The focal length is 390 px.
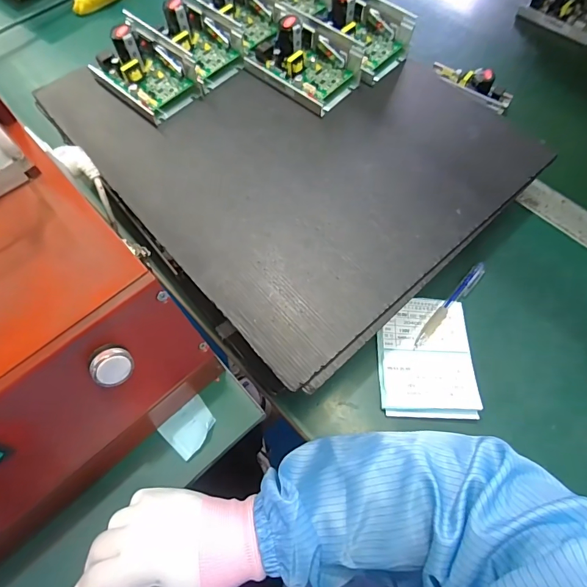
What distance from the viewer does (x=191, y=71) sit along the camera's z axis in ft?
1.514

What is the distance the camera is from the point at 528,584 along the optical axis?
0.240 meters

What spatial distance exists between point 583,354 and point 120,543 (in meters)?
0.476

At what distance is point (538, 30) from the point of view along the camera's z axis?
0.651m

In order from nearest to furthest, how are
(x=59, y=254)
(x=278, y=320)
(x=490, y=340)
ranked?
(x=59, y=254) < (x=278, y=320) < (x=490, y=340)

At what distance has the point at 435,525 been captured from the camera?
0.278 metres

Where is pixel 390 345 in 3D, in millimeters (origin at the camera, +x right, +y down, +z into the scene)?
(105, 56, 415)

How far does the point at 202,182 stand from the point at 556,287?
1.376 ft

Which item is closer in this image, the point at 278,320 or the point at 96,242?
the point at 96,242

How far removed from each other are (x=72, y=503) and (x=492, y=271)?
1.624 ft

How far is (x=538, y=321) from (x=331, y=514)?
0.996 feet

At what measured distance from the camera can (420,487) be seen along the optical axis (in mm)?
296

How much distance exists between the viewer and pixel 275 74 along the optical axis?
46.6 centimetres

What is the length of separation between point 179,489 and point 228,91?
0.449 metres

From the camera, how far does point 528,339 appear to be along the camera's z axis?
41.9cm

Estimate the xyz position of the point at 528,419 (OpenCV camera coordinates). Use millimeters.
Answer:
(235, 126, 385)

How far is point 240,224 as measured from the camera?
0.403 meters

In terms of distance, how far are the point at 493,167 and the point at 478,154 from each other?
0.026 metres

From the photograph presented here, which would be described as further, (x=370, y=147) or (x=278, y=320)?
(x=370, y=147)

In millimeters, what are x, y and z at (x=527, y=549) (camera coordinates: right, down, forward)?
(154, 168, 253)

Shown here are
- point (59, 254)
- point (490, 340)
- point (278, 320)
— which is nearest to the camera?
point (59, 254)

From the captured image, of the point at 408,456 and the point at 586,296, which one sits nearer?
the point at 408,456

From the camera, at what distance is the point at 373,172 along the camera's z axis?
0.430m
